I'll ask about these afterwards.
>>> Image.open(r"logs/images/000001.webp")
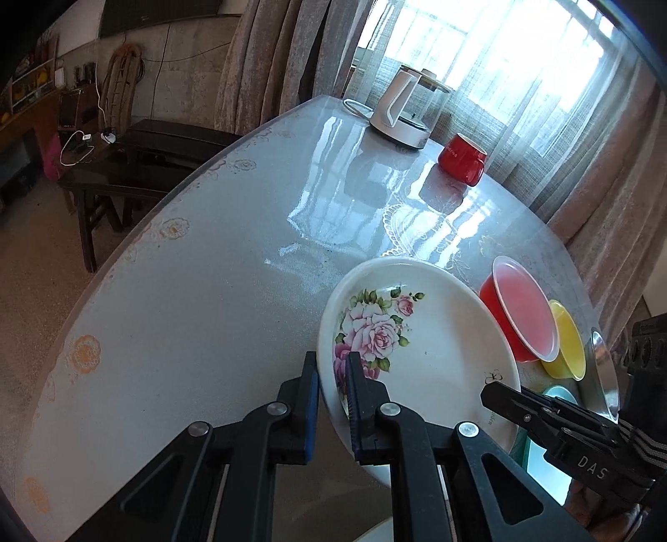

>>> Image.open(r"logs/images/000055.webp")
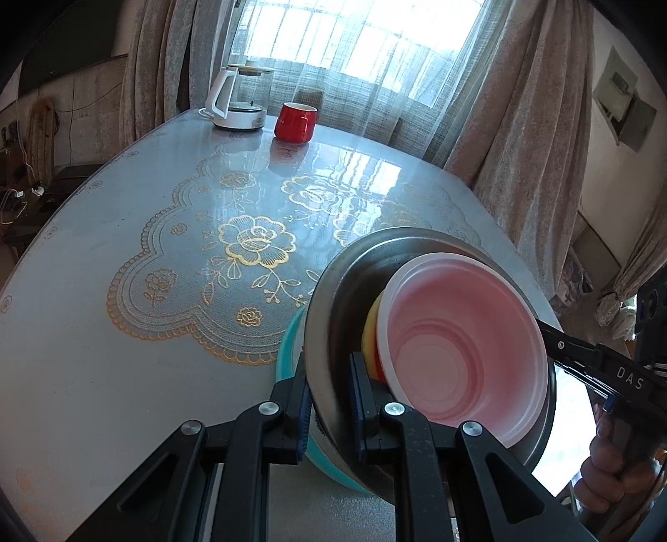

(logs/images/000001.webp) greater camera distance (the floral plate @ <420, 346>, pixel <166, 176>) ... pixel <166, 176>
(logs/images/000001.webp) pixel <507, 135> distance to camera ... 66.5 cm
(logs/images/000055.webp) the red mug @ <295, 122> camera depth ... 46.1 cm
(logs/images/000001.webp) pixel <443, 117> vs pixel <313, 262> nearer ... pixel <313, 262>
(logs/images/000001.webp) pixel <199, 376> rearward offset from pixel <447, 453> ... 6.8 cm
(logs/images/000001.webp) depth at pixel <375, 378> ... 14.1 cm
